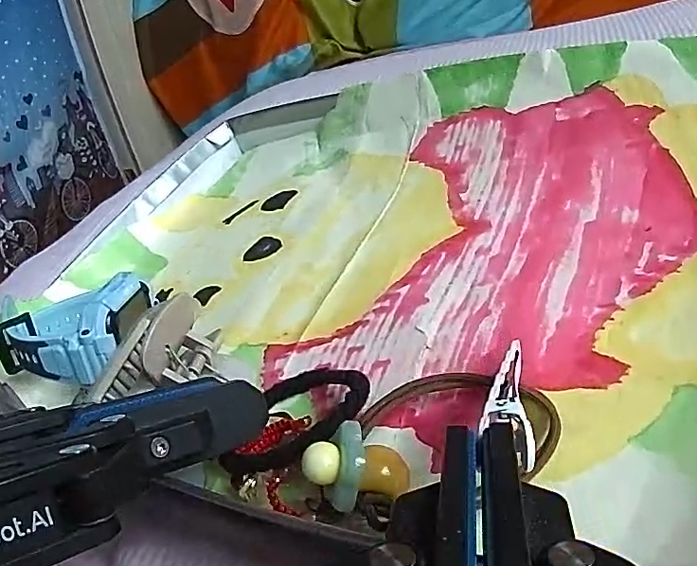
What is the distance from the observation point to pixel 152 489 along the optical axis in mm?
194

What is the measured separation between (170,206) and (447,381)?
252 mm

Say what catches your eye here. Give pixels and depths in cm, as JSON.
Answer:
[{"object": "slim white hair clip", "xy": [509, 390], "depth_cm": 15.6}]

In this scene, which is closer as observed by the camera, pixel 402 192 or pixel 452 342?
pixel 452 342

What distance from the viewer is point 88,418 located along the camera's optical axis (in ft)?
0.51

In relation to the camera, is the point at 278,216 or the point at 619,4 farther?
the point at 619,4

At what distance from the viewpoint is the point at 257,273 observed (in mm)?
284

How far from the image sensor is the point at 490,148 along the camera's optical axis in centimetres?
27.8

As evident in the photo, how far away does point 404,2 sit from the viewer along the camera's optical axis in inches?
43.92

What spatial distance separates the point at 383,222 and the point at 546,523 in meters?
0.20

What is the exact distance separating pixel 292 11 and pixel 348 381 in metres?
1.16

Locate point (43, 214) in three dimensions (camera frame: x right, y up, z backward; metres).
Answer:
(-0.606, 0.132, -1.026)

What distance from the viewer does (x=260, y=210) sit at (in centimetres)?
33.8

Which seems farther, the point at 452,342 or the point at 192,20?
the point at 192,20

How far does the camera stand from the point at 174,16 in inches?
49.89

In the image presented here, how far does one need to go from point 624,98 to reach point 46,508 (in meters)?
0.27

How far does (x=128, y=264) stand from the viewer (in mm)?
335

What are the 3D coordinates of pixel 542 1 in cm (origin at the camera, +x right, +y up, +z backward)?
(35.0, 54.8, -98.3)
